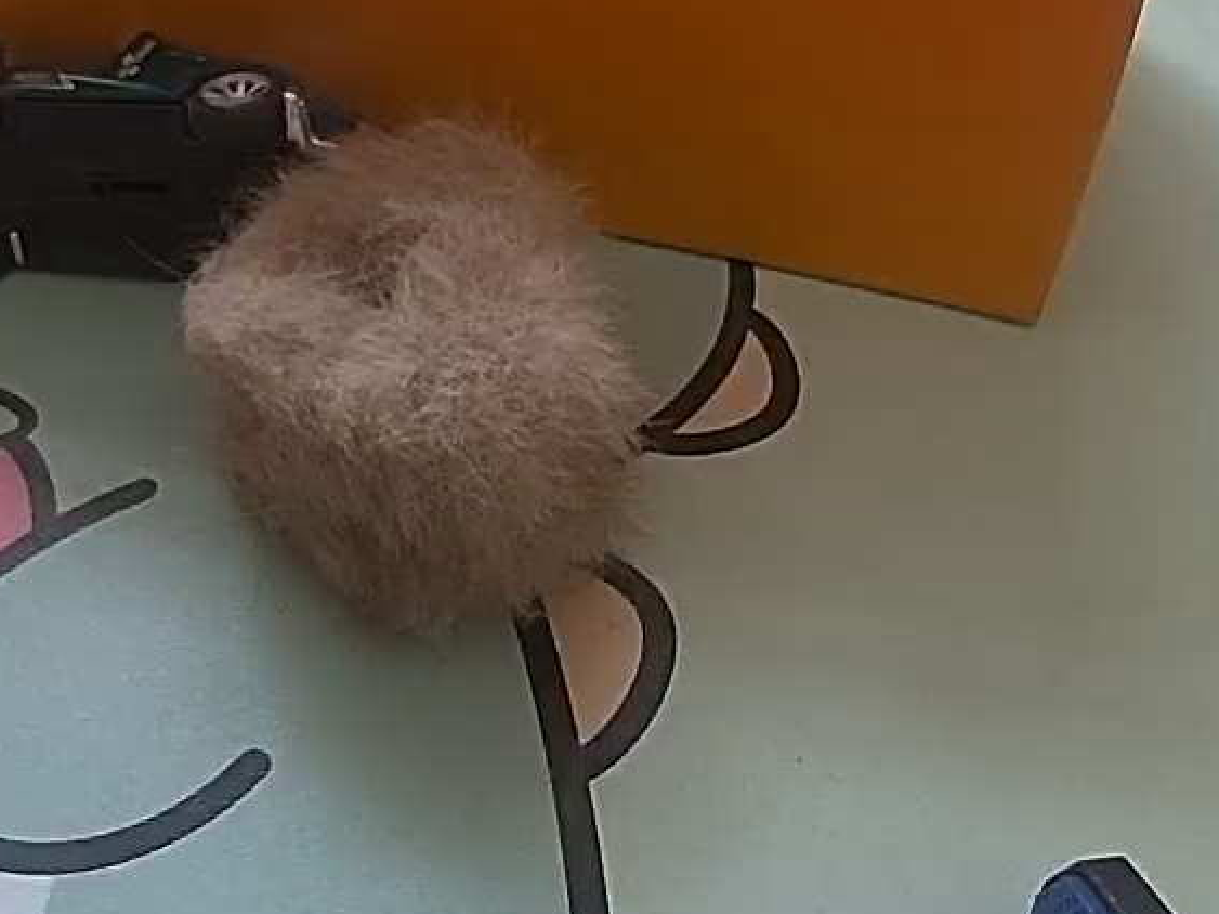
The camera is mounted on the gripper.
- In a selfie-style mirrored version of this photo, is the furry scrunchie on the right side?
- yes
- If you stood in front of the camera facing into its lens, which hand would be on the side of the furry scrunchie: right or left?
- right
